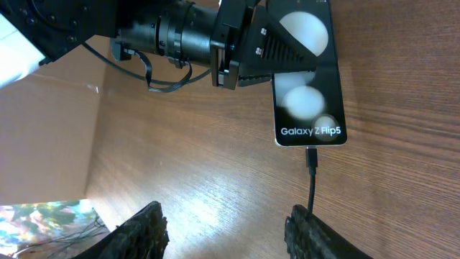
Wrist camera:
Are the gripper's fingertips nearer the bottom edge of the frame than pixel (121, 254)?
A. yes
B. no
B
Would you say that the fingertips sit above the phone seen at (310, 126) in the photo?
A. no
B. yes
A
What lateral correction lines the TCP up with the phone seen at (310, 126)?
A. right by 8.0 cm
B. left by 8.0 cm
A
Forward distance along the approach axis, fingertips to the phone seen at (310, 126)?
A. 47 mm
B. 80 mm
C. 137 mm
C
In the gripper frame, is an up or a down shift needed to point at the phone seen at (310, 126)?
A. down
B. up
A
